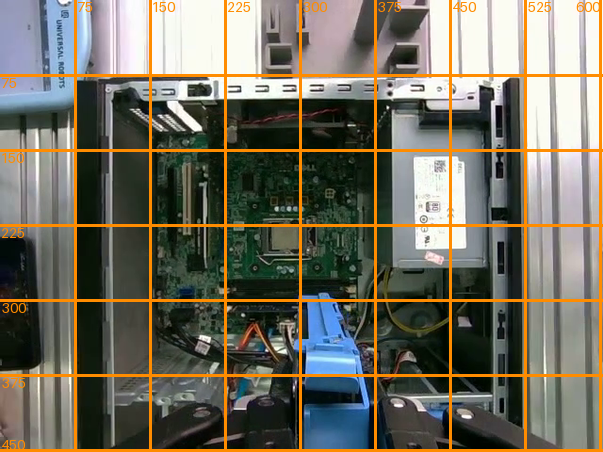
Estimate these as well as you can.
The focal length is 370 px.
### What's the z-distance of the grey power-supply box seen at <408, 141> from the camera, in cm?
Approx. 31.2 cm

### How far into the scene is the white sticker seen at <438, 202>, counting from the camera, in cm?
Approx. 31.2 cm

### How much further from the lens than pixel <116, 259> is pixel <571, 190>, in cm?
Approx. 12.0 cm

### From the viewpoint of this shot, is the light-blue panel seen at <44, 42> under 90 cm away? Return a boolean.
True

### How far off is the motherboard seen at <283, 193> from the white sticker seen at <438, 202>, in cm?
Approx. 19.8 cm

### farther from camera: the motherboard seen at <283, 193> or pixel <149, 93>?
The motherboard seen at <283, 193>

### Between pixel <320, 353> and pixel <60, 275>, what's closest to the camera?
Pixel <320, 353>

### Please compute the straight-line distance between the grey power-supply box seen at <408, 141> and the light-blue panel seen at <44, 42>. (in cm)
Approx. 43.5 cm

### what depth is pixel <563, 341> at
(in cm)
Approx. 46.9 cm

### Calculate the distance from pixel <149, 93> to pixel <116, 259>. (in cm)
Approx. 15.6 cm

